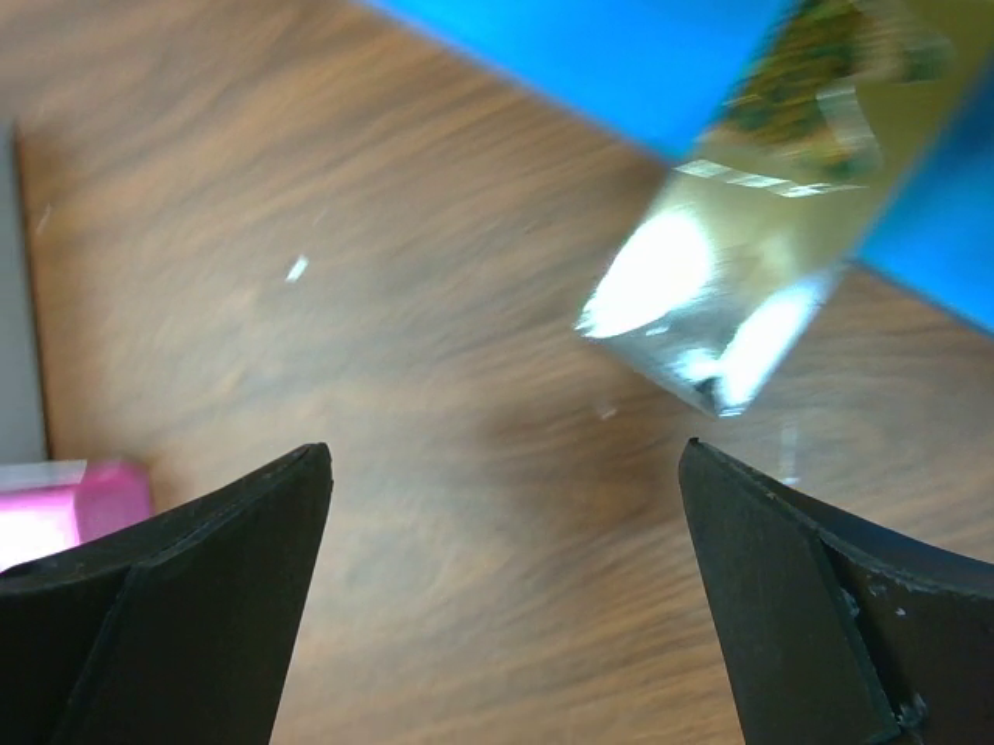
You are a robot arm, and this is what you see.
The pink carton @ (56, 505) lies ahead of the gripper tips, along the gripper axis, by 0.017 m.
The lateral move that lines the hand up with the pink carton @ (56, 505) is 0.153 m to the left.
